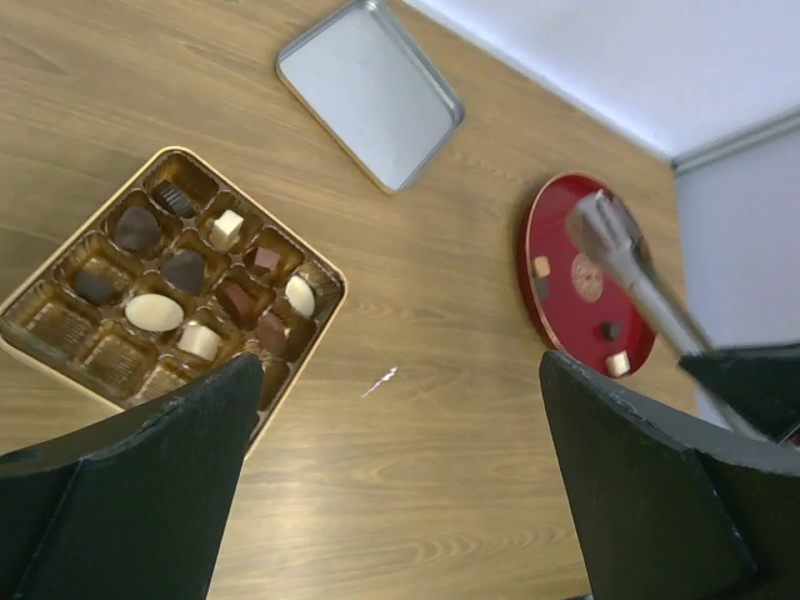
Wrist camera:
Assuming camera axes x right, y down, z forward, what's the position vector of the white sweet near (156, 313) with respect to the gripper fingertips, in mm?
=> (-183, -11, 214)
